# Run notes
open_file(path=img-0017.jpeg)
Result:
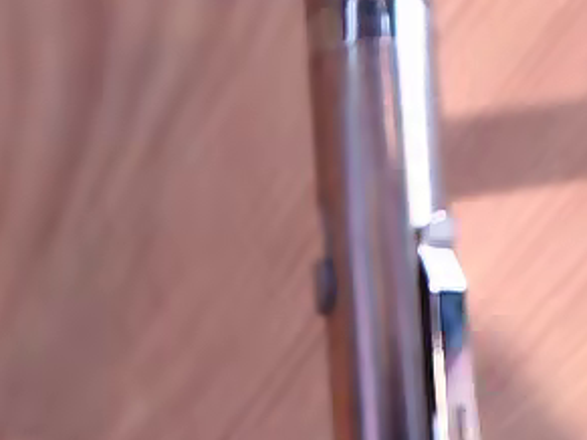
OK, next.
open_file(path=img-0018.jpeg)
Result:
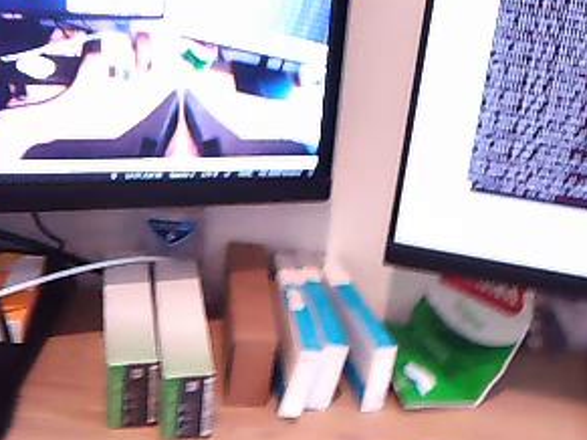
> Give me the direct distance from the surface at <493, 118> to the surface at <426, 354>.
About 0.209 meters
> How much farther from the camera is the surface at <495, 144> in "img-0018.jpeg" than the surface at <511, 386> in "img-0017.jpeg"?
0.395 meters
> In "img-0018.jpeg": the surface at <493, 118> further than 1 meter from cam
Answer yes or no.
No
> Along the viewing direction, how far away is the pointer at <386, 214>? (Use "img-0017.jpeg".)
About 0.102 meters
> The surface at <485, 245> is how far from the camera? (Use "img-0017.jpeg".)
About 0.169 meters
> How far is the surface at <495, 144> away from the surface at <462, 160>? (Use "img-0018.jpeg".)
About 0.023 meters
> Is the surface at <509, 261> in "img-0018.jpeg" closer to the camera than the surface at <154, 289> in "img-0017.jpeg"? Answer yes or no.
No
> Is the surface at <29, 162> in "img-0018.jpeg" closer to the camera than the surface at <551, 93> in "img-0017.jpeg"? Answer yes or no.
No
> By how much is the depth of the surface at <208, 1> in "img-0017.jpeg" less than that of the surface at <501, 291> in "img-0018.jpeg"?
0.517 meters
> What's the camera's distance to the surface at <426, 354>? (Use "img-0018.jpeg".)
About 0.690 meters
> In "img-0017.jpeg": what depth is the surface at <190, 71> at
About 0.159 meters
